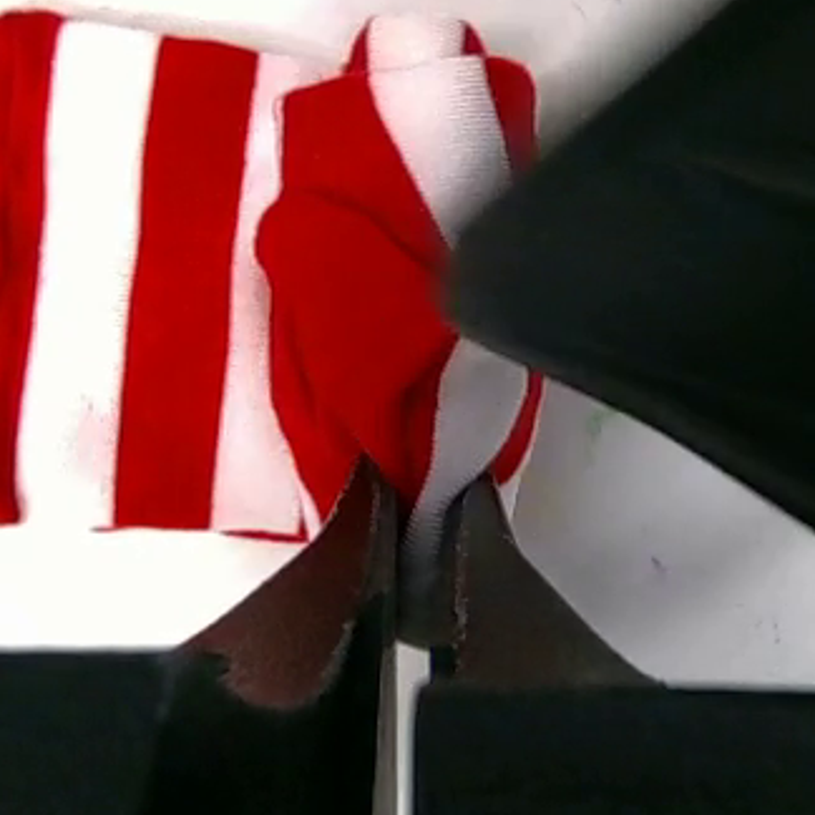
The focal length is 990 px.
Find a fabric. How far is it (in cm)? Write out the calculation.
Position in the image: (142, 262)
Edges: (185, 526), (192, 40)
Size in the image = sqrt((192 - 185)^2 + (526 - 40)^2) = 486 px
True size: about 8.0 cm
Depth = focal length * true size / size in the image = 990 * 8.0 / 486 = 16.3 cm
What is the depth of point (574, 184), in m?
0.087
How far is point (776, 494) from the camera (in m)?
0.077
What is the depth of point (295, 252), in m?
0.143
